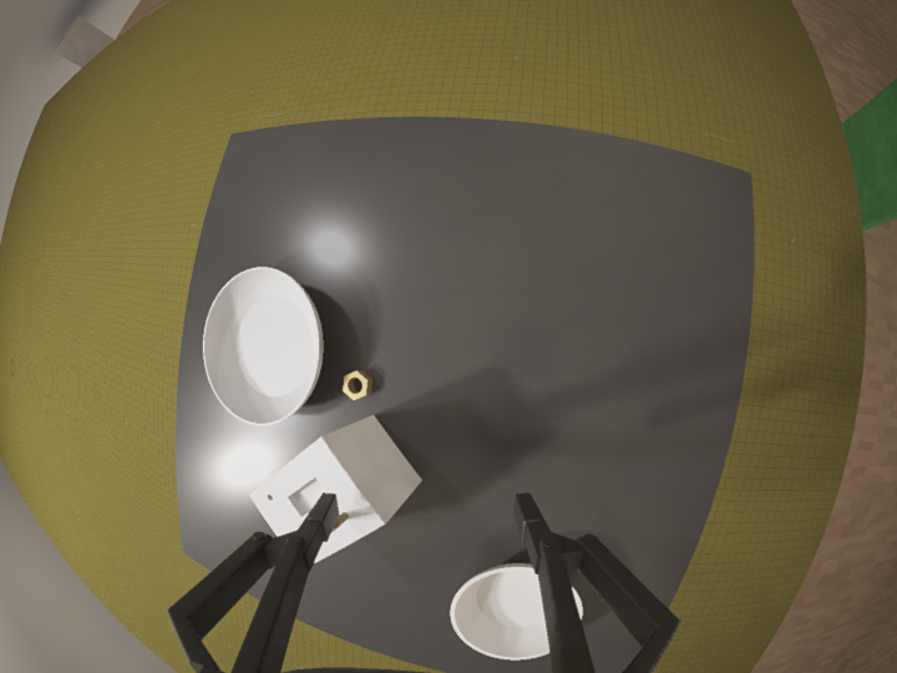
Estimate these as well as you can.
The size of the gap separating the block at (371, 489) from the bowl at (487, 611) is 0.06 m.
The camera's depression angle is 78°.
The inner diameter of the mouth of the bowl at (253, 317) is 0.10 m.
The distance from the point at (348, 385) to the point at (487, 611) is 0.18 m.
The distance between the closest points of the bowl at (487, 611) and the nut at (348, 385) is 0.13 m.
